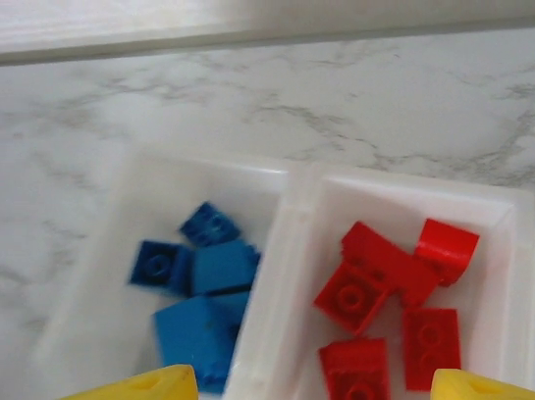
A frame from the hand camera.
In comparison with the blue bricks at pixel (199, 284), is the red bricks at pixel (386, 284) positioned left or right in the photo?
right
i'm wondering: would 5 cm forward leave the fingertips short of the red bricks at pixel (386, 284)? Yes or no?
Yes.
